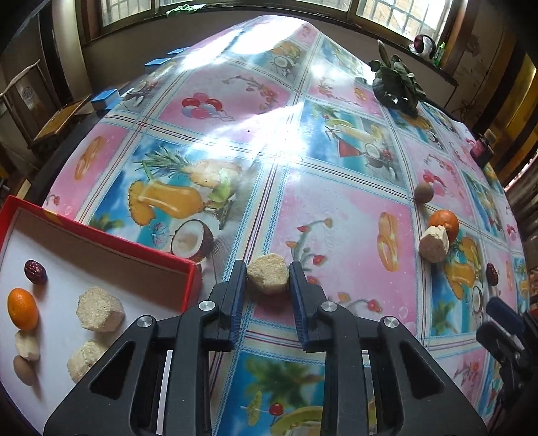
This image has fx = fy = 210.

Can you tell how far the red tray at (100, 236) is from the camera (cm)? 9.8
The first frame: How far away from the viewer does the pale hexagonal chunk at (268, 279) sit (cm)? 11.1
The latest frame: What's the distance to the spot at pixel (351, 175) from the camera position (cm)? 18.1
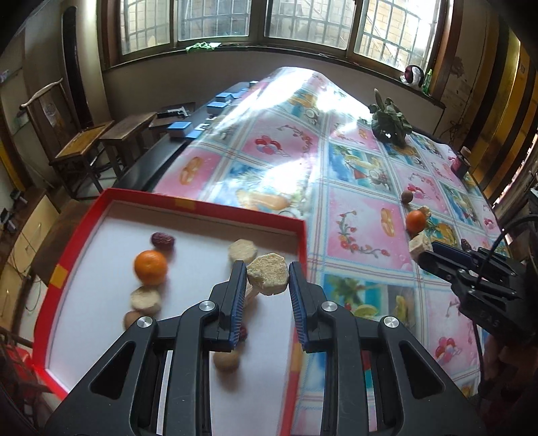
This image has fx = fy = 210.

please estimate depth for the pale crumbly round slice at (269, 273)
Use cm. 11.3
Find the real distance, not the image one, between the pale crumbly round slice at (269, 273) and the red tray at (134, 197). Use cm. 20.8
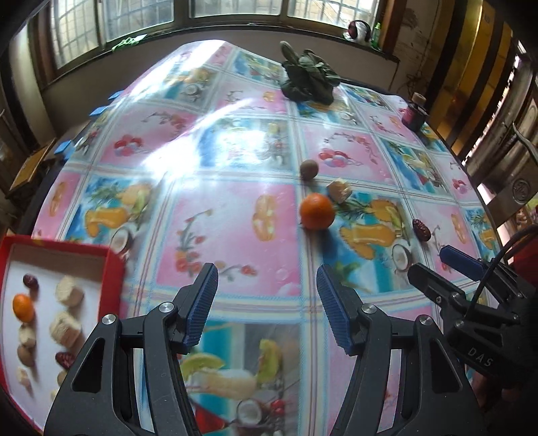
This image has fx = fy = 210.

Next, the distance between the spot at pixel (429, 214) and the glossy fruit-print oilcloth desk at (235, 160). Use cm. 28.0
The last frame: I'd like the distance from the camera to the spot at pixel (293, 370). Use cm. 12.7
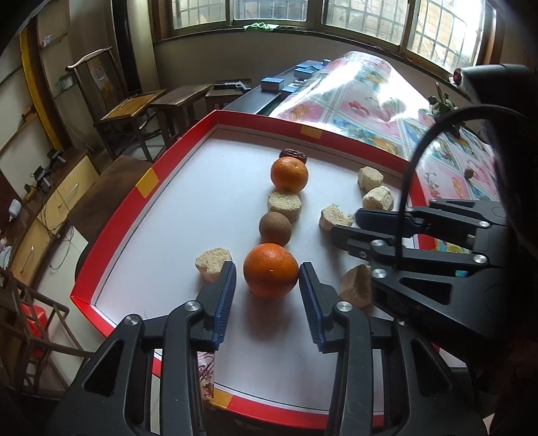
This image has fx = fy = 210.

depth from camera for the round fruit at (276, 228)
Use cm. 14.2
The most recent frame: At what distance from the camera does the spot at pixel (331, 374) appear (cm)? 10.3
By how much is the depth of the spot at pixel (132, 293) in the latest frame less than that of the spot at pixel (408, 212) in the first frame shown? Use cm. 4.0
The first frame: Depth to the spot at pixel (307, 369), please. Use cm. 10.0
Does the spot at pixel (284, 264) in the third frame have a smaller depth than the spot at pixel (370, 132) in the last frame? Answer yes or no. Yes
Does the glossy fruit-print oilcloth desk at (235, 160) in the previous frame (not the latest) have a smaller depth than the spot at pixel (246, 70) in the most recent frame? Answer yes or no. Yes
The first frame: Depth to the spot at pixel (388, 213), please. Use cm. 16.5
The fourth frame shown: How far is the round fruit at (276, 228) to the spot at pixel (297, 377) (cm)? 10.3
